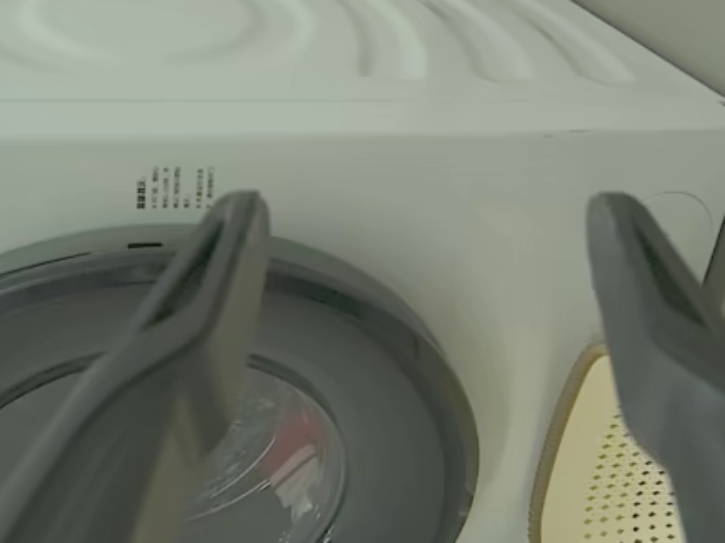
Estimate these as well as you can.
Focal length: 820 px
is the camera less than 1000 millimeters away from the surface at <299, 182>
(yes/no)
Yes.

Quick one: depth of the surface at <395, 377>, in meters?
Maybe 0.59 meters.

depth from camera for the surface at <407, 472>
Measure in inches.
About 26 inches.

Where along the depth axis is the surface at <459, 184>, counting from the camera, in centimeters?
57 centimeters.

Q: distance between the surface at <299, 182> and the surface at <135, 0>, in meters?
About 0.32 meters apart.

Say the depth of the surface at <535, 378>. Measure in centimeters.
Its depth is about 69 centimeters.

